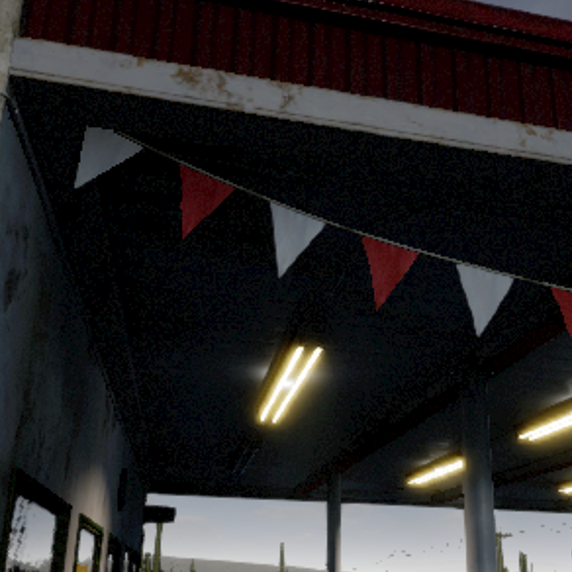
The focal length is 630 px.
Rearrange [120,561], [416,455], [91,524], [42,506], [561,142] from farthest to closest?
1. [416,455]
2. [120,561]
3. [91,524]
4. [42,506]
5. [561,142]

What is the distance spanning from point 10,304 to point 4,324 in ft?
0.39

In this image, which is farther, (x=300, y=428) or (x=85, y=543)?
(x=300, y=428)

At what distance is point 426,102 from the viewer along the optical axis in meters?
3.20

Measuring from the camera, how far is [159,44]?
3.06m

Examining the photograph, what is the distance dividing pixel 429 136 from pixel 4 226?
6.38ft

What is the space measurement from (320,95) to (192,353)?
402 cm

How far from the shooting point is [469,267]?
10.6 feet

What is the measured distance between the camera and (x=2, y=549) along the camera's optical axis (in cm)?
285

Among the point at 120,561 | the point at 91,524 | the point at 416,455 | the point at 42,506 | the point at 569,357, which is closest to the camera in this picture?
the point at 42,506

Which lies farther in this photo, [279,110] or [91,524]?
[91,524]

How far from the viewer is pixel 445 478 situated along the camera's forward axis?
43.7 feet

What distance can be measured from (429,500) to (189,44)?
14.8 m

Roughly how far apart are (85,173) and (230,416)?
6.26 m

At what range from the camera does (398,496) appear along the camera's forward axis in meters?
15.5

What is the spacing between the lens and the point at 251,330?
19.6ft

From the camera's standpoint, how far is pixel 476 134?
3.15 metres

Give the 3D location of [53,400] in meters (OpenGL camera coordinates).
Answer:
(-1.46, -0.74, -3.92)

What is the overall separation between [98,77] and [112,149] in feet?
1.22

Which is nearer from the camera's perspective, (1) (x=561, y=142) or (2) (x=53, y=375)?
(1) (x=561, y=142)

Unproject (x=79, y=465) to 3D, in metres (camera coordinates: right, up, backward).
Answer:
(-1.68, -1.47, -4.96)

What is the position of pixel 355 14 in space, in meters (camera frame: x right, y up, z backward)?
(0.33, 1.23, -3.24)

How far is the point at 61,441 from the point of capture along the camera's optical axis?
4211 millimetres
